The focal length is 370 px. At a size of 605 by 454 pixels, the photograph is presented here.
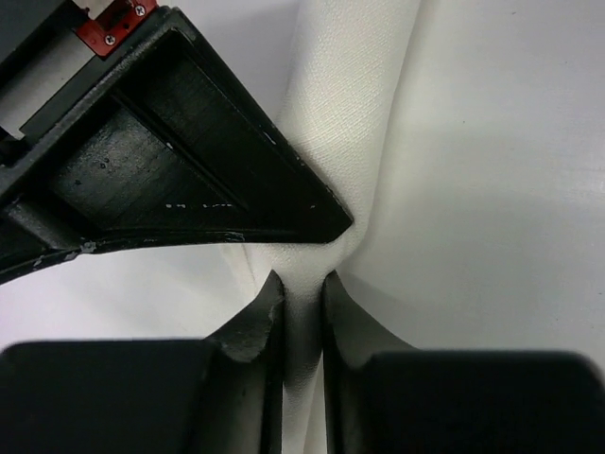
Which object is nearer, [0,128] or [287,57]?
[0,128]

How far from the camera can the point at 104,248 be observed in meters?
0.10

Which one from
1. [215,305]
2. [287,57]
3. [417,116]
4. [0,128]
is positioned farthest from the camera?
[215,305]

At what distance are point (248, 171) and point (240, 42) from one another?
11.2 centimetres

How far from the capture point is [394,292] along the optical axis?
0.14 m

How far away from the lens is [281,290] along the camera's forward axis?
0.12 m

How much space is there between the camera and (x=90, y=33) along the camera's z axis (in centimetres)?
8.5

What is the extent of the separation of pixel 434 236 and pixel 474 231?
13 millimetres

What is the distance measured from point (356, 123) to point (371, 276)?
0.189 feet

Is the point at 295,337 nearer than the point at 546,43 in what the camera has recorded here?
No

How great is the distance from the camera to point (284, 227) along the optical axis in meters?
0.12

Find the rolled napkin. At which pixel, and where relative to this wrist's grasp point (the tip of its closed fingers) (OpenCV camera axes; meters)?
(352, 104), offset (0.016, -0.060, -0.026)

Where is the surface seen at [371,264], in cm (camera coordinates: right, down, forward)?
(2.5, 1.4, 14.3)

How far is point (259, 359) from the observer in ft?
0.21

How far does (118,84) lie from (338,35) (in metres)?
0.07

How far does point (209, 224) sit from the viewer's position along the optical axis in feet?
0.35

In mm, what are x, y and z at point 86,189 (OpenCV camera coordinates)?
(-57, -10, 94)

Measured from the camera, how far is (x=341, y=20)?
4.77 inches
